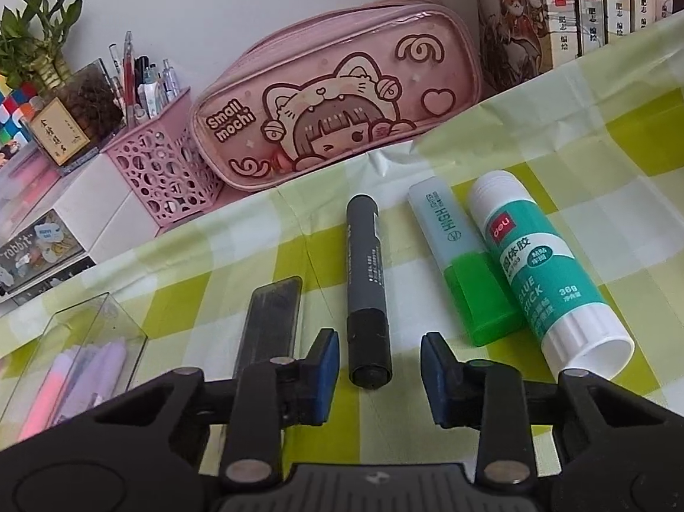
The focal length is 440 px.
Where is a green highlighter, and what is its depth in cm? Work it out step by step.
Position in the image: (456, 266)
Endpoints: (439, 269), (486, 248)
Size in pixels = sqrt((486 - 439)^2 + (269 - 248)^2) = 51 px
Real size: about 2.3 cm
Depth = focal length * real size / size in pixels = 440 * 2.3 / 51 = 19.8 cm
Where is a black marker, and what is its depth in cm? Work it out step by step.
Position in the image: (365, 285)
Endpoints: (347, 293), (385, 291)
Size in pixels = sqrt((385 - 347)^2 + (293 - 291)^2) = 38 px
Real size: about 1.8 cm
Depth = focal length * real size / size in pixels = 440 * 1.8 / 38 = 20.8 cm
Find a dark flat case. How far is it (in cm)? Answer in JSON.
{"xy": [270, 318], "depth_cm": 22.9}
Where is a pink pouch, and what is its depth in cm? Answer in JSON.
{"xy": [338, 112], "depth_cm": 31.2}
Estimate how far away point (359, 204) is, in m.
0.256
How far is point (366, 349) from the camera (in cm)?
17.3
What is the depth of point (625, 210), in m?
0.192
